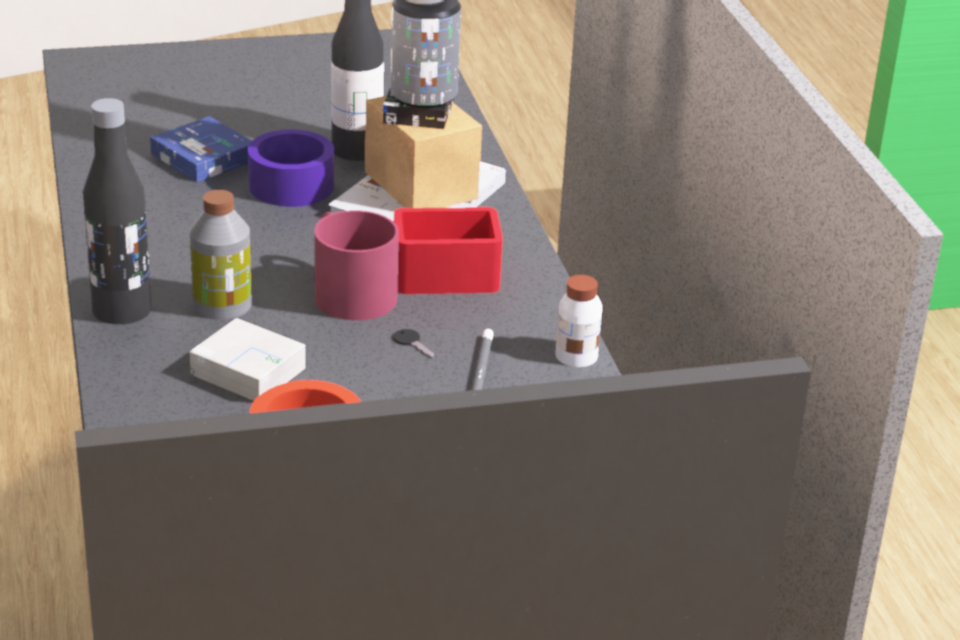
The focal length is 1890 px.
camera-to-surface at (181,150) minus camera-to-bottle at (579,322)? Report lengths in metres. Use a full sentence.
In this image, the surface at (181,150) is behind the bottle at (579,322) by roughly 0.33 m.
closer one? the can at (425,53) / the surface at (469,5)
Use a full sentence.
Depth-wise, of the can at (425,53) and the surface at (469,5), the nearer is the can at (425,53).
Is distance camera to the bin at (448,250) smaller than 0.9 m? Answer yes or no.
no
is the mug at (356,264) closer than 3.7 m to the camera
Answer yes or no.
yes
